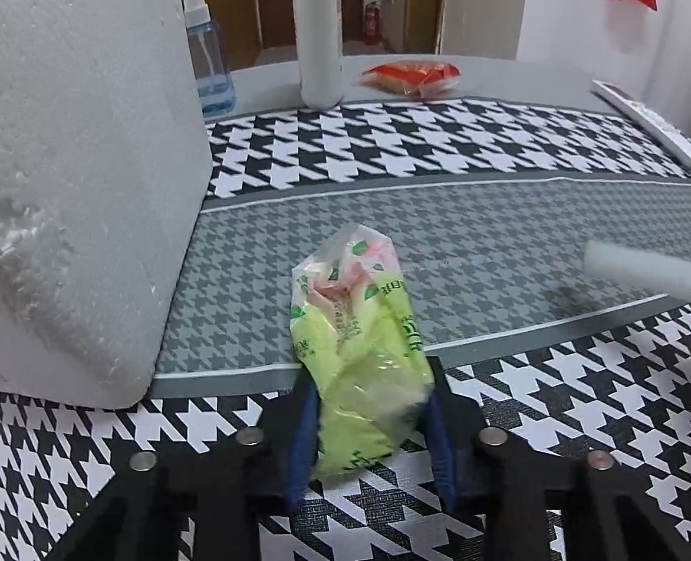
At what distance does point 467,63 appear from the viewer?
0.370m

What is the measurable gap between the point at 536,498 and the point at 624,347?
115 millimetres

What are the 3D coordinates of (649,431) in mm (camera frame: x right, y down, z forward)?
(124, 64, 101)

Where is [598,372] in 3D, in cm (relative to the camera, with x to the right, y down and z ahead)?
(10.6, 4.0, 12.2)

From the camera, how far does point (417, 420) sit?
0.101 metres

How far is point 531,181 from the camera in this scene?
20.7 centimetres

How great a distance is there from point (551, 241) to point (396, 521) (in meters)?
0.156

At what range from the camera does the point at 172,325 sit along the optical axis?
15.0cm

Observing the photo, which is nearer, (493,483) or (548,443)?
(493,483)

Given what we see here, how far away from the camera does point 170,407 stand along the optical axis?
12.5 centimetres

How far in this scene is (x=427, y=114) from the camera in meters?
0.267

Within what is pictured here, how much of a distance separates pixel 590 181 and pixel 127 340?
0.935 ft

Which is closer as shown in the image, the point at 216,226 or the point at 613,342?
the point at 613,342

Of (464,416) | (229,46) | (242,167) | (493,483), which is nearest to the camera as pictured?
(493,483)

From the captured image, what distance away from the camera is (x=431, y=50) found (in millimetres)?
2261

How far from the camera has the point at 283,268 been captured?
0.168 metres

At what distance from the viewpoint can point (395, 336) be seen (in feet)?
0.344

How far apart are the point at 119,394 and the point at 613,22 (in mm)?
1698

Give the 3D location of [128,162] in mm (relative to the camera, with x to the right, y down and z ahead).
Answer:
(-84, -45, 117)

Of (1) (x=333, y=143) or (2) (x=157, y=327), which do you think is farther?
(1) (x=333, y=143)

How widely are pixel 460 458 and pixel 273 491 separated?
43 mm

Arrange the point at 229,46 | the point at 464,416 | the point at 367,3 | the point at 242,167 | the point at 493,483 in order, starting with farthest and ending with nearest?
the point at 367,3 → the point at 229,46 → the point at 242,167 → the point at 464,416 → the point at 493,483

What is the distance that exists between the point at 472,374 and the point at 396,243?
0.075 m
